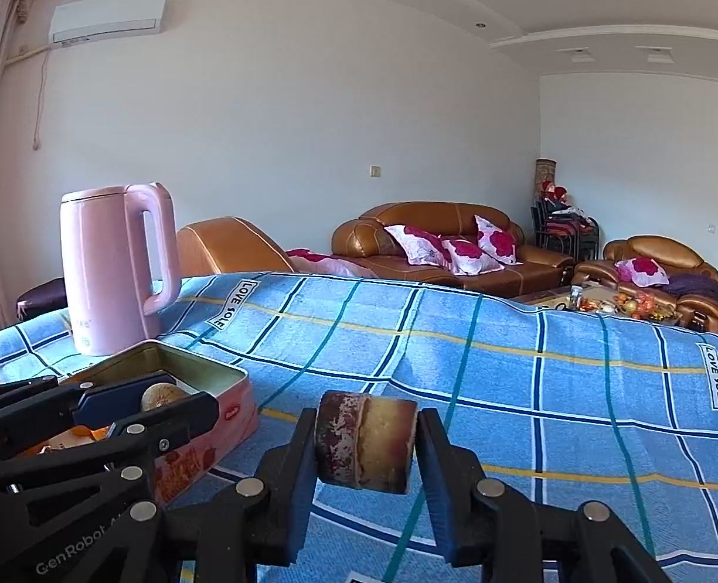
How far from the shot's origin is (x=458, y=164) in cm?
323.8

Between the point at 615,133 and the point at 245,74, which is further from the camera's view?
the point at 615,133

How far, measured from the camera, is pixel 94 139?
1637mm

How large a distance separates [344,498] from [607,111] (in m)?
4.66

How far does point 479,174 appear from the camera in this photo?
11.207 feet

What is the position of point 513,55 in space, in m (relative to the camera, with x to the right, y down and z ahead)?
(1.774, -2.843, 3.298)

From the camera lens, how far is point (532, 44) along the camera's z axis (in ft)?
9.57

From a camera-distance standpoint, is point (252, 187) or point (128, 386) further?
point (252, 187)

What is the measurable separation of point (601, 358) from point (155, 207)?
53.4cm

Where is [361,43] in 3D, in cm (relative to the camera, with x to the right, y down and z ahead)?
(0.8, -204.7, 244.0)

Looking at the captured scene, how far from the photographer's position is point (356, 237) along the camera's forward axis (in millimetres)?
2522

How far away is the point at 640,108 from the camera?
271.5cm

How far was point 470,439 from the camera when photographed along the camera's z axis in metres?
0.25

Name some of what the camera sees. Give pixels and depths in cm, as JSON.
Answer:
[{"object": "tin", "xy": [205, 360], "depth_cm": 28.8}, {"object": "blue checked tablecloth", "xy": [536, 391], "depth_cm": 30.4}]

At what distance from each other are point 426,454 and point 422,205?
2.94 meters

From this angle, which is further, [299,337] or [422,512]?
[299,337]

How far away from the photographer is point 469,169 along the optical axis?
3323mm

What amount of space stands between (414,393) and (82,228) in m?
0.44
